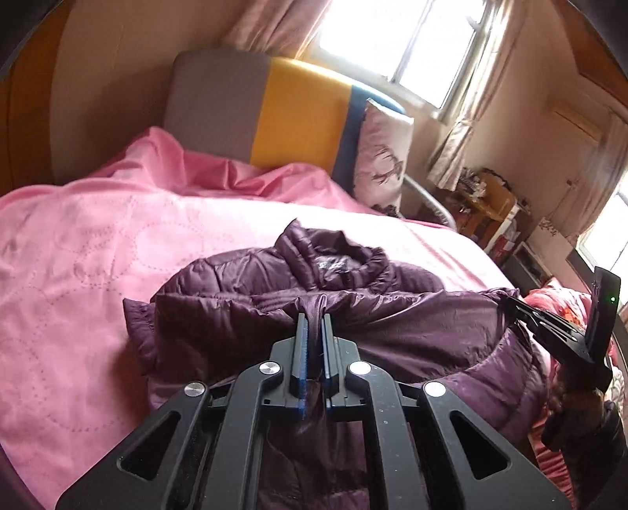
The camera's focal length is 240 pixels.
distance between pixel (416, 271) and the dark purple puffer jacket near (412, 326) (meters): 0.220
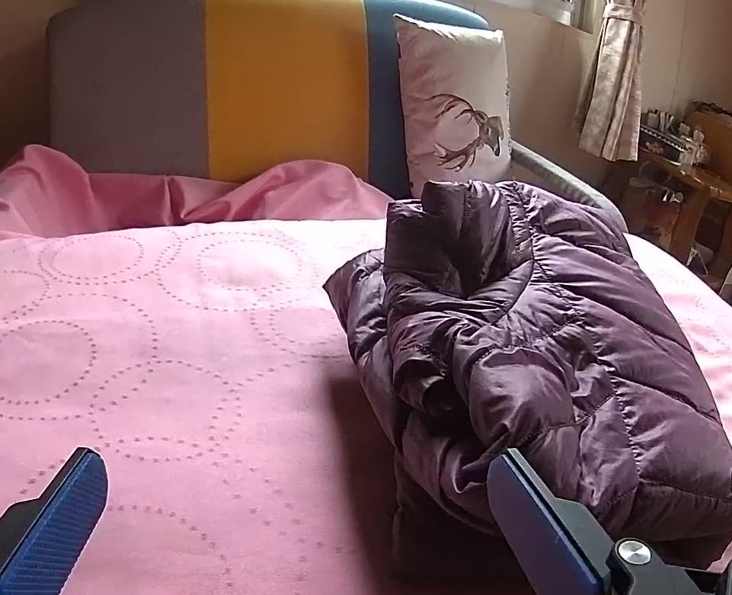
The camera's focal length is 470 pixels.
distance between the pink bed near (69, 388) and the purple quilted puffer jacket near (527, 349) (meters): 0.292
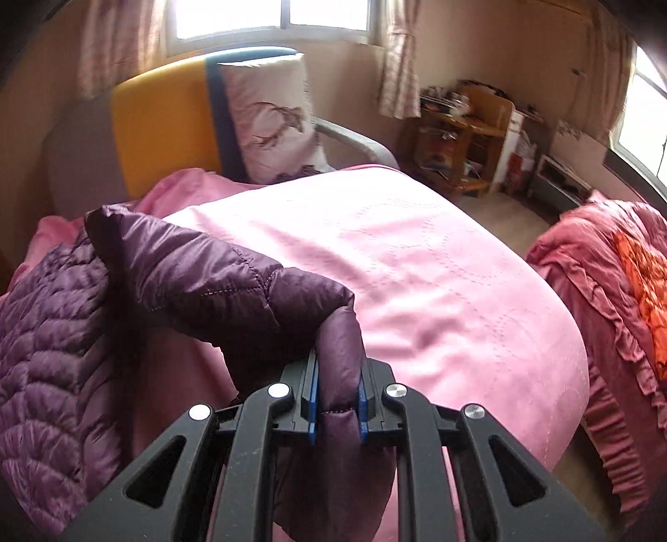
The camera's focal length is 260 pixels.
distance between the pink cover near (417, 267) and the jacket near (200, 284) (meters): 0.238
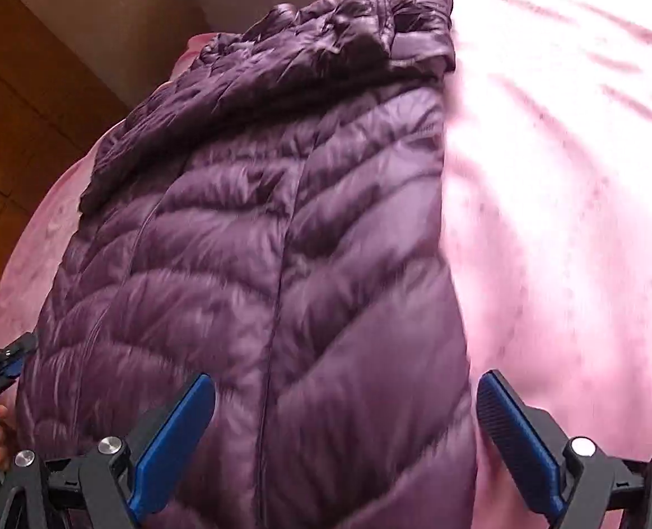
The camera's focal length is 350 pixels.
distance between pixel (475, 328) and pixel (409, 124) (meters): 0.114
